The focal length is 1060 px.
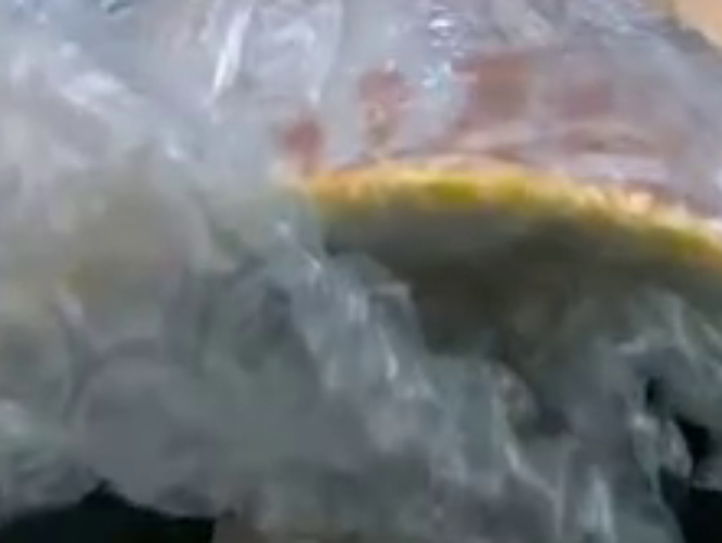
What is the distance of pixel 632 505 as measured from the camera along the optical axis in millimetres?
79

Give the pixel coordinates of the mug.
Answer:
(596,256)

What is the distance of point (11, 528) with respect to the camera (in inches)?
2.50

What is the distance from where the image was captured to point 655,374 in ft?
0.27

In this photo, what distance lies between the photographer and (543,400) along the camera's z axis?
8.6 cm

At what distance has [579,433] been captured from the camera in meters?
0.08
